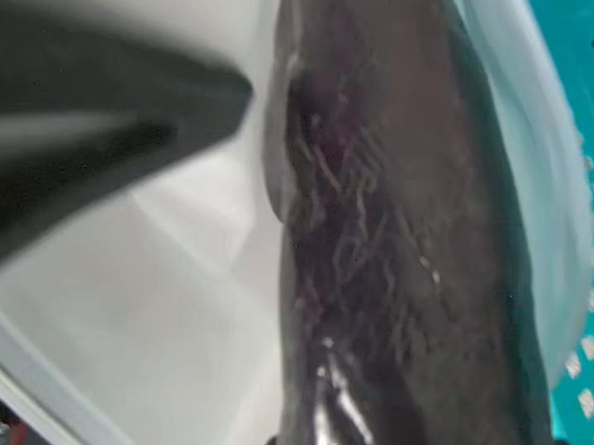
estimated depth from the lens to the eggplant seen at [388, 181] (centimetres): 7.1
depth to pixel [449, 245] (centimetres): 6.8
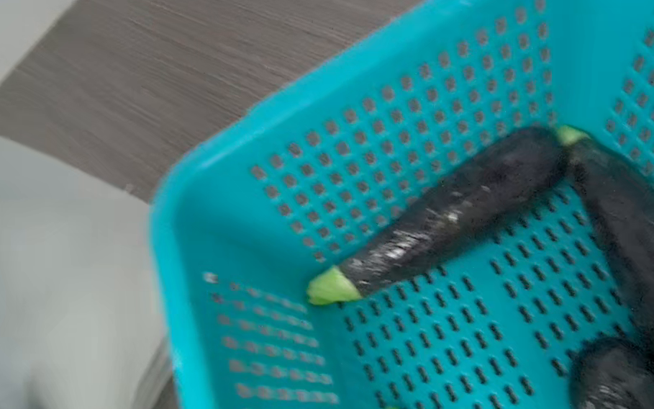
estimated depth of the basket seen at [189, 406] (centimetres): 18.0
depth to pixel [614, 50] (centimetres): 23.4
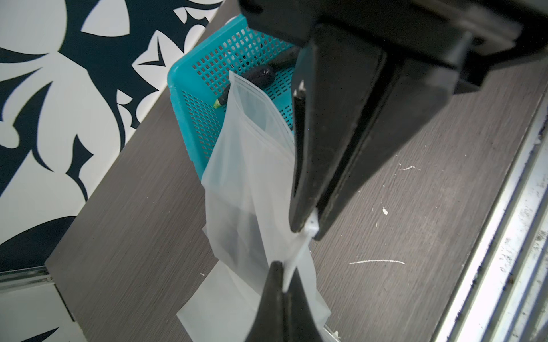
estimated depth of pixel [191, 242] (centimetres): 38.2
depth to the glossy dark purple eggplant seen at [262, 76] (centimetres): 39.7
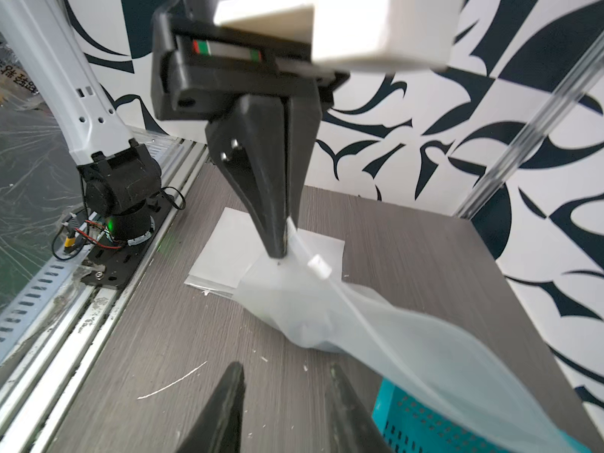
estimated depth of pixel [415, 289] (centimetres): 49.3
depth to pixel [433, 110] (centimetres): 58.4
